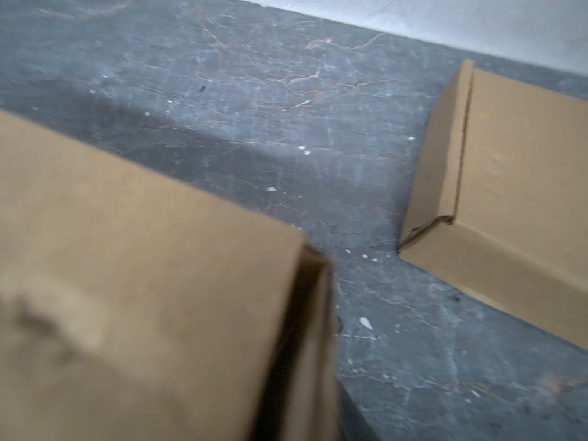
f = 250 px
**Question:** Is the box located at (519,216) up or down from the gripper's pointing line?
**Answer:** up

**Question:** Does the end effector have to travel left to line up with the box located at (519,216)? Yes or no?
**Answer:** No

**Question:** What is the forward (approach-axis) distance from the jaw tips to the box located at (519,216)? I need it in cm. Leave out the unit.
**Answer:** 7.3

